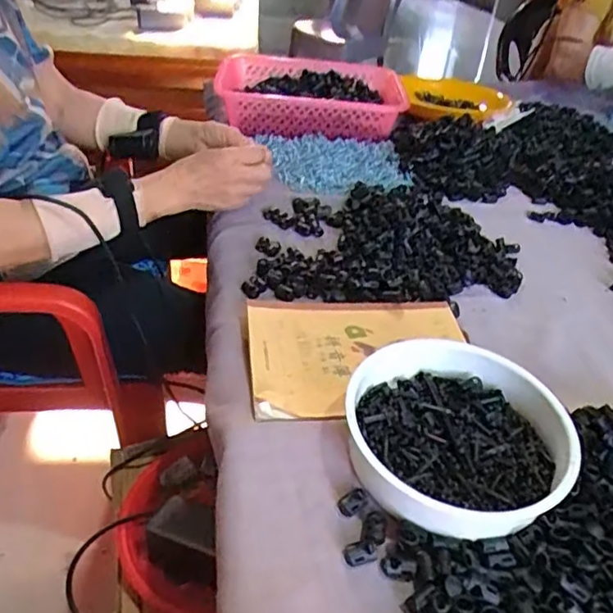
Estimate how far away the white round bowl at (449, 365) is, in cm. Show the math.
Endpoints: (347, 439), (580, 441)
Physical span ≈ 17.3 cm
Span in pixels = √((580 − 347)² + (441 − 439)²) = 233 px
Focal length ≈ 580 px
Distance from the camera = focal length × physical span / span in pixels = 580 × 17.3 / 233 = 43.1 cm
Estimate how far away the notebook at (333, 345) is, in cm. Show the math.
Endpoints: (247, 346), (465, 341)
Physical span ≈ 19.7 cm
Span in pixels = √((465 − 247)² + (346 − 341)²) = 218 px
Distance from the camera = focal length × physical span / span in pixels = 580 × 19.7 / 218 = 52.4 cm
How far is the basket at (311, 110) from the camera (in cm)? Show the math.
Endpoints: (215, 93), (407, 97)
Physical span ≈ 31.1 cm
Span in pixels = √((407 − 215)² + (97 − 93)²) = 192 px
Distance from the camera = focal length × physical span / span in pixels = 580 × 31.1 / 192 = 93.9 cm
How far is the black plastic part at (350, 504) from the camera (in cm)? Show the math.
Endpoints: (340, 513), (365, 491)
Physical span ≈ 2.3 cm
Span in pixels = √((365 − 340)² + (513 − 491)²) = 33 px
Distance from the camera = focal length × physical span / span in pixels = 580 × 2.3 / 33 = 40.4 cm
